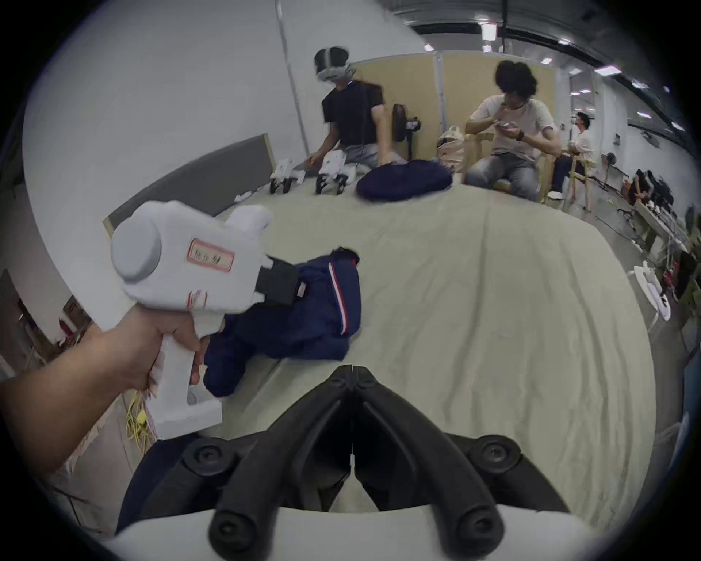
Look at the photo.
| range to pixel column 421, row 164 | 80 cm |
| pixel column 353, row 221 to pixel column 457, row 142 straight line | 137 cm |
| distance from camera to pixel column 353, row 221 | 65 cm |
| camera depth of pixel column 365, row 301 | 39 cm |
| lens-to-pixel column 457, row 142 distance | 126 cm |
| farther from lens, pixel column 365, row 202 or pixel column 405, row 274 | Pixel column 365, row 202 |
